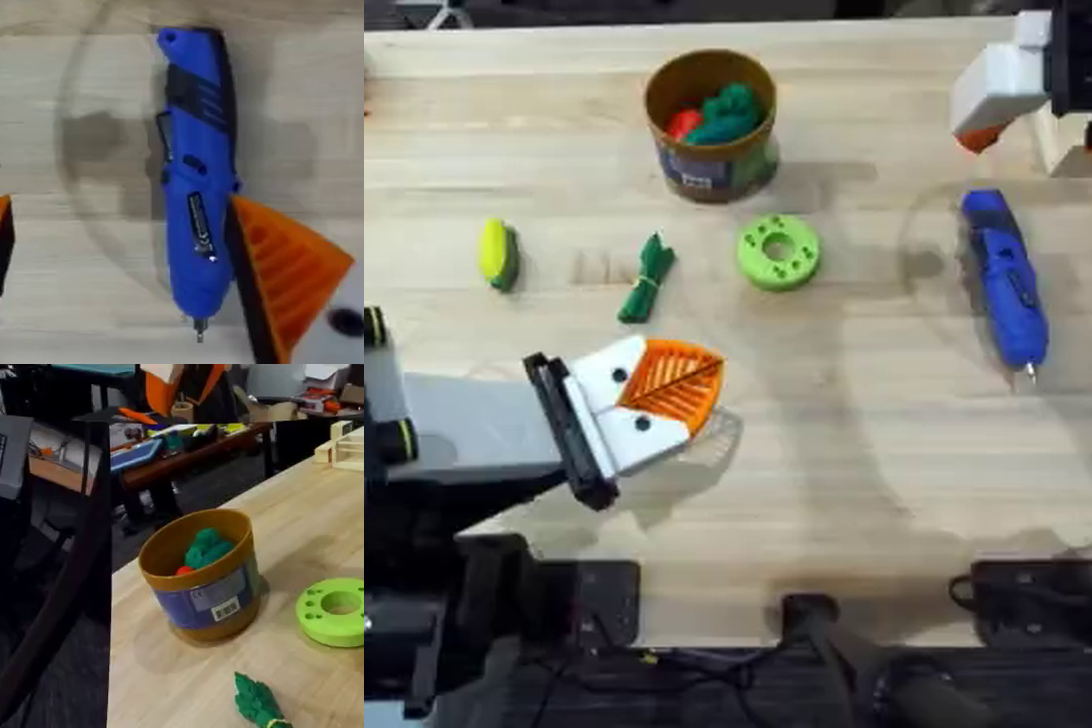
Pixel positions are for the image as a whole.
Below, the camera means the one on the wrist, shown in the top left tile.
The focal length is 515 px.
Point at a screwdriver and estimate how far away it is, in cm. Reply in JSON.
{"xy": [194, 149], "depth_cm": 34.0}
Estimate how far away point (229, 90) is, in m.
0.34
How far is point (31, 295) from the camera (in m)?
0.41
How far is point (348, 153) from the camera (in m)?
0.37
